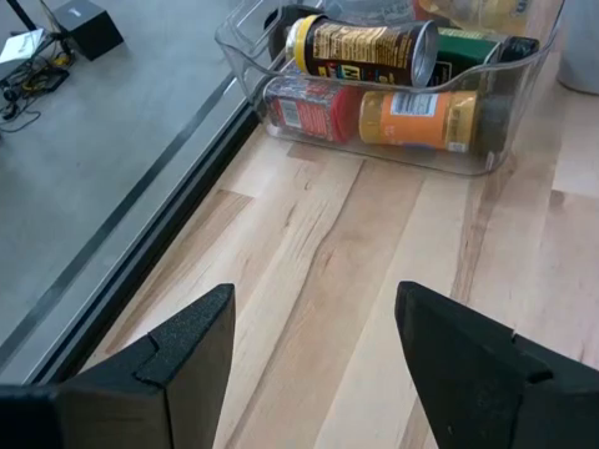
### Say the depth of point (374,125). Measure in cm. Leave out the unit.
33.6

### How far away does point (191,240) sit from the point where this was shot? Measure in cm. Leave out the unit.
35.3

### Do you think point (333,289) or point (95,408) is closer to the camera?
point (95,408)

